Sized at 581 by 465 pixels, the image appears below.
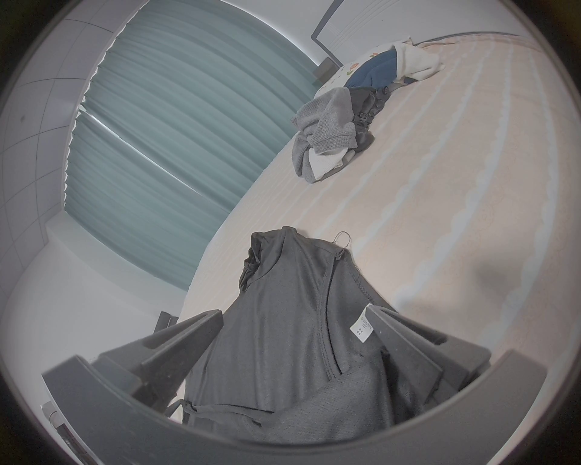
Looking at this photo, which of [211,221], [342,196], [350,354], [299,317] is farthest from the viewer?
[211,221]

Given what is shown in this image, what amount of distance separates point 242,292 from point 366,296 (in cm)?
27.4

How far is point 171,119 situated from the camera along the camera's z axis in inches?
39.29

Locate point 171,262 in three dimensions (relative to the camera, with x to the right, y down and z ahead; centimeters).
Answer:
(-162.0, 40.0, 180.3)

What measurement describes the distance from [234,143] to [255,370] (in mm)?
1541

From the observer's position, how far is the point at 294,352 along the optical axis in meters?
0.158

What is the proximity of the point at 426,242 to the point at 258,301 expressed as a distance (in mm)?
266

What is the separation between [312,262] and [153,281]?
2.712m

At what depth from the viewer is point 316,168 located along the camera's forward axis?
32.5cm

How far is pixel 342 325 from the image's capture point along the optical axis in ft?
0.458

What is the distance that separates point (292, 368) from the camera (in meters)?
0.146

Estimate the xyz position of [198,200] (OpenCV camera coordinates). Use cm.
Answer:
(-96.0, -33.0, 147.3)

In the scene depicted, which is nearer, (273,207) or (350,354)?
(350,354)

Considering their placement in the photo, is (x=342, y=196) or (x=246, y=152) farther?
(x=246, y=152)

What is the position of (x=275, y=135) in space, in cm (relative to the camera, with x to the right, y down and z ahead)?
(-13.8, -88.7, 129.6)

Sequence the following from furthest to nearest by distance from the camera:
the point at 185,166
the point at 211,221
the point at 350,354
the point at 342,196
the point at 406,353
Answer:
1. the point at 211,221
2. the point at 185,166
3. the point at 342,196
4. the point at 350,354
5. the point at 406,353

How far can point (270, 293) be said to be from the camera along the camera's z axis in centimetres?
26.0

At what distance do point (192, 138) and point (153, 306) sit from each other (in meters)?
2.199

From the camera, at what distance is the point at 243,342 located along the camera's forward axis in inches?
9.29

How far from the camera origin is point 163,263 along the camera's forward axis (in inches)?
70.31

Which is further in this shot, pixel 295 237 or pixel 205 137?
pixel 205 137

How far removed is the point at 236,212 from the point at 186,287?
1.906 meters

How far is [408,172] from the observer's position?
0.168 meters
